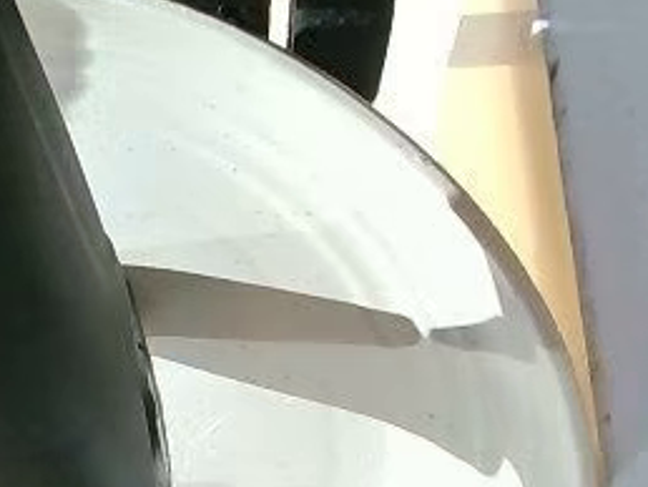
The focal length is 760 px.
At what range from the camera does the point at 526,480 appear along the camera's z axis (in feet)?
0.408

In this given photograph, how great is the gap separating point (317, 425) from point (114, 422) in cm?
7.4

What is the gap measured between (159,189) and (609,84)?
8.0 cm

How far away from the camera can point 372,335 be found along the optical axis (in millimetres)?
127

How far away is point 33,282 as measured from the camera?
5.7cm

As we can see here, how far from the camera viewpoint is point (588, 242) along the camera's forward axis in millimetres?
145

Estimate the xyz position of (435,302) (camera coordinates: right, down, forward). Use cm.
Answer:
(1.5, 0.9, 11.5)

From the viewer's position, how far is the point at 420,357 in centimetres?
12.4

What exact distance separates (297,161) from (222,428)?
0.063 metres

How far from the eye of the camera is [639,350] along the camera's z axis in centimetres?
13.9

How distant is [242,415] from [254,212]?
0.144 feet

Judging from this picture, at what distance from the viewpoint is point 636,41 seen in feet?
0.478

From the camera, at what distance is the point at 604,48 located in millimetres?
148

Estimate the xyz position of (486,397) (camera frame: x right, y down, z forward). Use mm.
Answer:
(24, 23, 121)

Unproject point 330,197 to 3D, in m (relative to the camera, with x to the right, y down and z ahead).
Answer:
(0.001, -0.007, 0.111)

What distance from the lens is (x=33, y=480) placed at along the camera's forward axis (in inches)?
2.66
